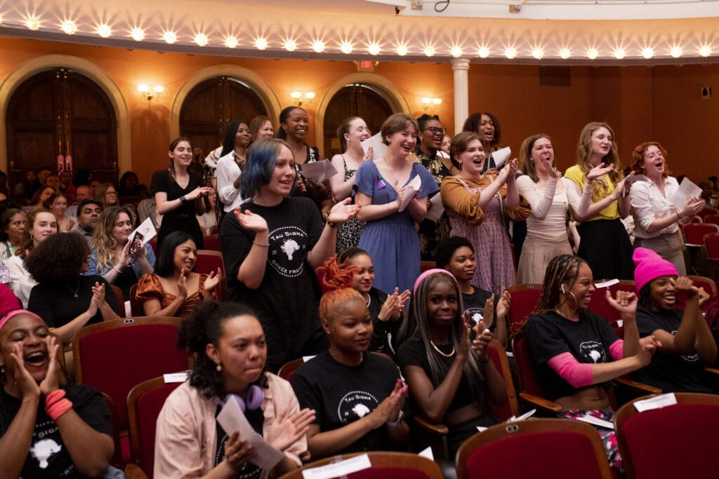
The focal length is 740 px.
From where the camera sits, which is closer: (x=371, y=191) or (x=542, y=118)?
(x=371, y=191)

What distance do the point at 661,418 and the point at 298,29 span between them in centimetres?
814

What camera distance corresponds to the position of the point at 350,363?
2.62 metres

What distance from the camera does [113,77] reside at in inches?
442

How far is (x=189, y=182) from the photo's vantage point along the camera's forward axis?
5293 mm

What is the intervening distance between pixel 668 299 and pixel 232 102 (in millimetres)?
9858

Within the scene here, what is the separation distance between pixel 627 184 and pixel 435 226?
124cm

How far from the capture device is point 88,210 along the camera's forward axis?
18.1 feet

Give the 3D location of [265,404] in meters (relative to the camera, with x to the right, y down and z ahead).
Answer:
(-0.29, 0.50, 2.22)

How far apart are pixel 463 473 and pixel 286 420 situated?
52 centimetres

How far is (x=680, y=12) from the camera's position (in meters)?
10.3

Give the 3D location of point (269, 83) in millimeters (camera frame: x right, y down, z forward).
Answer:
(-1496, -2617, 12297)

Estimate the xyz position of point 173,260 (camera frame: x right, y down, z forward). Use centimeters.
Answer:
(-102, 12, 403)

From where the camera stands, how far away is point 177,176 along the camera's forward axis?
17.4ft

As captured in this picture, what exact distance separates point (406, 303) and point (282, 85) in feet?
29.8

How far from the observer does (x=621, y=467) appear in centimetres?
266

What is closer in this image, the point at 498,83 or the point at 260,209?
the point at 260,209

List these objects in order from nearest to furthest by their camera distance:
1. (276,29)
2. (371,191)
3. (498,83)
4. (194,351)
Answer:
(194,351) → (371,191) → (276,29) → (498,83)

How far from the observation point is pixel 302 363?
9.13 feet

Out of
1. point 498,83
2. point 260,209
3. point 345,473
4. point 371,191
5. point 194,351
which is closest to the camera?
point 345,473

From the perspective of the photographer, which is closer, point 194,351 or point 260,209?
point 194,351

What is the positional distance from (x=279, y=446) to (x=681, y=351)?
205 centimetres

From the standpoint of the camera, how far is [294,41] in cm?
957
